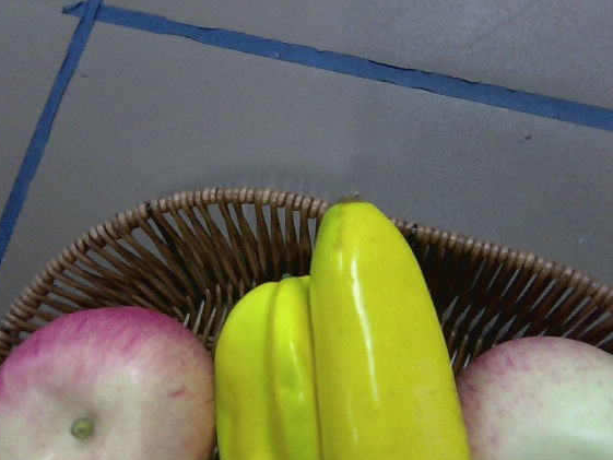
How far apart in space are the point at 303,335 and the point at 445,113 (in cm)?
14.4

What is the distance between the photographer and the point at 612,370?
15.4 centimetres

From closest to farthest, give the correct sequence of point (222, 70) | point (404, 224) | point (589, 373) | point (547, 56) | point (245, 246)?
1. point (589, 373)
2. point (404, 224)
3. point (245, 246)
4. point (547, 56)
5. point (222, 70)

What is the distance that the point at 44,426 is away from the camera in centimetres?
16.2

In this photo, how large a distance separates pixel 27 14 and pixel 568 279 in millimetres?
310

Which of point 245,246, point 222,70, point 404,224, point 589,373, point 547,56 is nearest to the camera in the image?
point 589,373

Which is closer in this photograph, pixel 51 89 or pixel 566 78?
pixel 566 78

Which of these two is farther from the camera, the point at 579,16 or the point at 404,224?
the point at 579,16

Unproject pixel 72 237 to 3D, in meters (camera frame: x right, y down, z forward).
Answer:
(-0.121, 0.004, 0.261)

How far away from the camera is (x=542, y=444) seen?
0.140 metres

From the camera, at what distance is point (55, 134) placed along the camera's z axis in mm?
273

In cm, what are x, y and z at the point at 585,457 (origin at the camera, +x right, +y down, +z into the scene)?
(7.6, 6.2, 13.7)

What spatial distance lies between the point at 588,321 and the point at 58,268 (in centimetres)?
20.9

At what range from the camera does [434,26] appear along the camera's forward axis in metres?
0.250

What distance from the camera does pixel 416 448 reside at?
13.3 centimetres

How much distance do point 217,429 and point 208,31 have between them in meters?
0.201

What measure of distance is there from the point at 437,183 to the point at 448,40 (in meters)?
0.072

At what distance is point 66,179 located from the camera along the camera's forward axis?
268 mm

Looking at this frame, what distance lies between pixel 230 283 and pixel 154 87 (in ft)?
0.383

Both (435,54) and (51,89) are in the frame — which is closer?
(435,54)

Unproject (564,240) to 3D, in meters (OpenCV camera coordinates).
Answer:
(0.115, 0.005, 0.224)

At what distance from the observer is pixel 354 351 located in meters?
0.140

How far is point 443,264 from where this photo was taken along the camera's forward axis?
193mm
